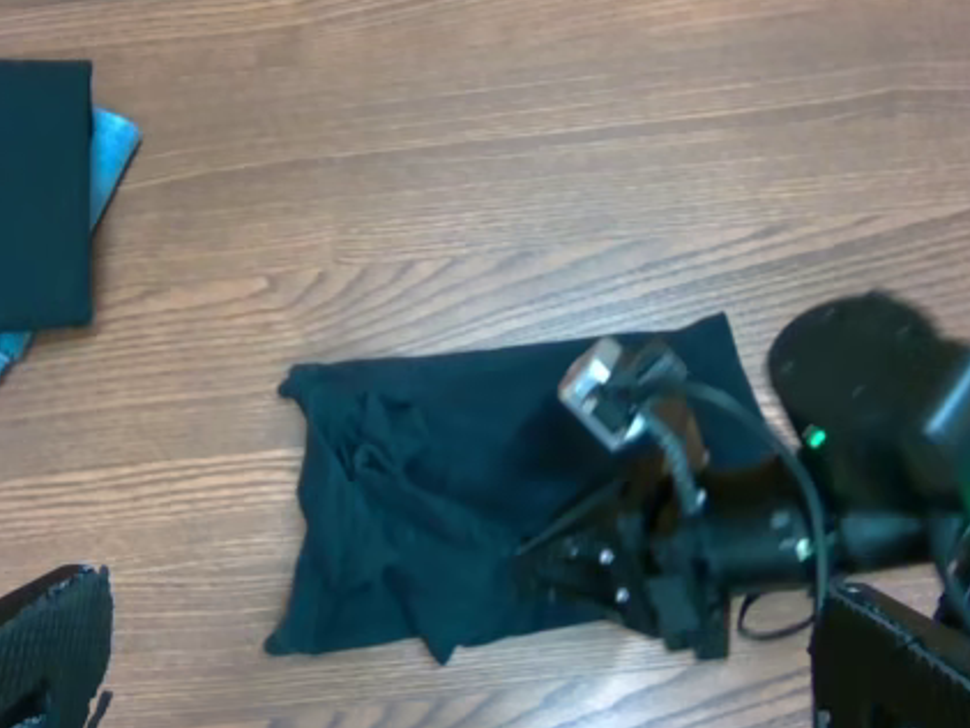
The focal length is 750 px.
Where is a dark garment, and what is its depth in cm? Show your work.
Pixel: (452, 457)
Edges: (432, 652), (448, 355)
Size in the image = sqrt((448 - 432)**2 + (652 - 355)**2) = 297 px
True size ~ 18.6 cm
Distance = focal length * true size / size in the image = 750 * 18.6 / 297 = 47.0 cm
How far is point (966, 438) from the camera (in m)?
0.236
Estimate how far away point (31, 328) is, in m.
0.462
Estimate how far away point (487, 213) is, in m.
0.540
